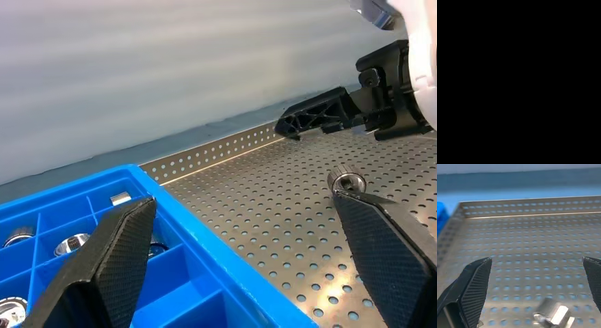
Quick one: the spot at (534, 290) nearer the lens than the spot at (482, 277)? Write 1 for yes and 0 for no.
0
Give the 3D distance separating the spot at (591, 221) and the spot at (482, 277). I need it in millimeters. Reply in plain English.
It comes to 316 millimetres.
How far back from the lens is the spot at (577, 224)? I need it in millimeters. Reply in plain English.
About 317 millimetres from the camera.
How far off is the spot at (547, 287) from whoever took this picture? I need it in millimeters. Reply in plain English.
It's roughly 221 millimetres from the lens.
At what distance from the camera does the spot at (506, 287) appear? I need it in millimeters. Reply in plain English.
The spot at (506, 287) sits about 227 millimetres away.
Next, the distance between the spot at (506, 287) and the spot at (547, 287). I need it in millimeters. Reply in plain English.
About 68 millimetres, straight-line.
